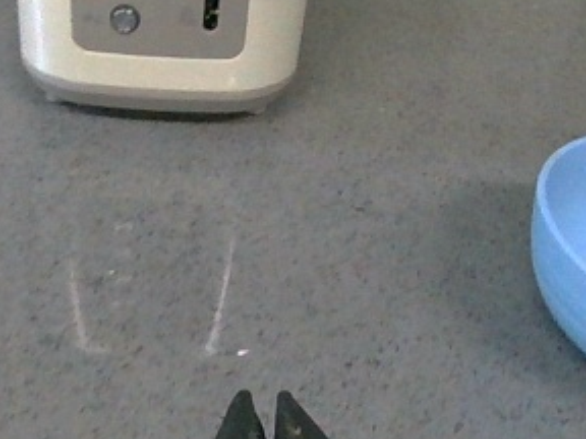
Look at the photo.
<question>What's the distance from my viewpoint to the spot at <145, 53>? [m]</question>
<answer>0.408 meters</answer>
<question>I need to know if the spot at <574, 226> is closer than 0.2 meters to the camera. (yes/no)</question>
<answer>No</answer>
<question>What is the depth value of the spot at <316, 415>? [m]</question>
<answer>0.298 meters</answer>
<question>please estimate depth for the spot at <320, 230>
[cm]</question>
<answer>39.9 centimeters</answer>
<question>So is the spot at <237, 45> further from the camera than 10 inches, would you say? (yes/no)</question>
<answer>Yes</answer>
